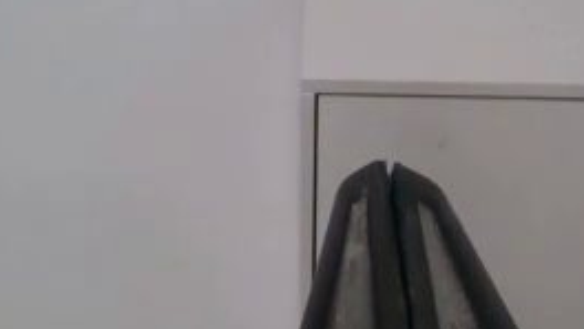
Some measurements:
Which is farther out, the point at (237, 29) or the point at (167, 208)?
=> the point at (167, 208)
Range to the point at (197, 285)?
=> about 83.3cm
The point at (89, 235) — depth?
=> about 79.8cm
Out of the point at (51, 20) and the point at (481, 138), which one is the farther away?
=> the point at (51, 20)
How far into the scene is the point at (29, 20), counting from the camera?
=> about 67.2cm
